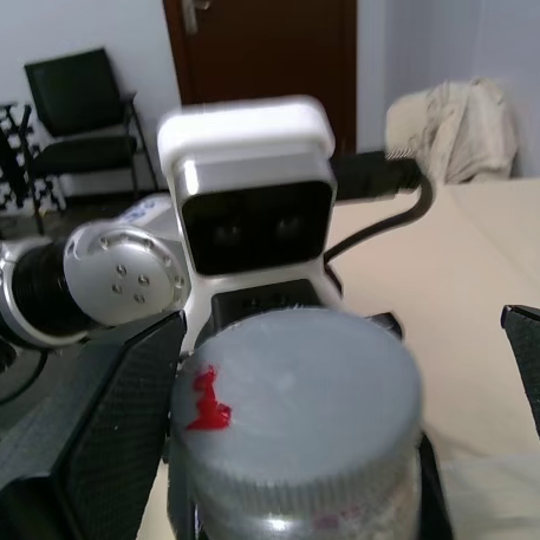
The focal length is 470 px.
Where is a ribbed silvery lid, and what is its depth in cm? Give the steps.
Position in the image: (295, 407)
Opposite edges: (173, 410), (421, 410)
Apparent size = 421 − 173 = 248 px
Actual size ≈ 4.4 cm
Distance from the camera = focal length × actual size ÷ apparent size = 470 × 4.4 ÷ 248 = 8.3 cm
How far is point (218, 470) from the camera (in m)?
0.073
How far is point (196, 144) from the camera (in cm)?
11.3
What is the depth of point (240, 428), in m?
0.076
